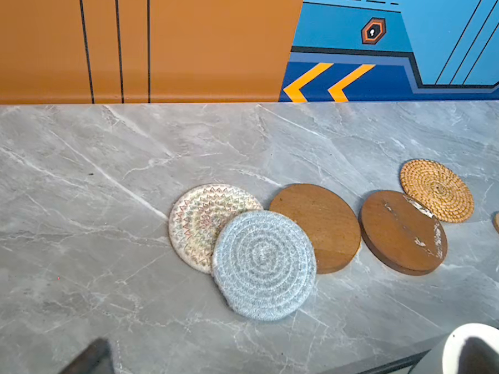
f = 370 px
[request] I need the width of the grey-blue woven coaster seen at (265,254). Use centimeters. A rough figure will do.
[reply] Best guess: 10 cm.
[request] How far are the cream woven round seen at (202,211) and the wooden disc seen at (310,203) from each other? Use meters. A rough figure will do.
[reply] Close to 0.12 m.
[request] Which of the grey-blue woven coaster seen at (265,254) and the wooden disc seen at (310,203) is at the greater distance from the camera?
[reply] It would be the wooden disc.
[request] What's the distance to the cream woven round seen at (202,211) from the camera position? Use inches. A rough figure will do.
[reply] Around 16 in.
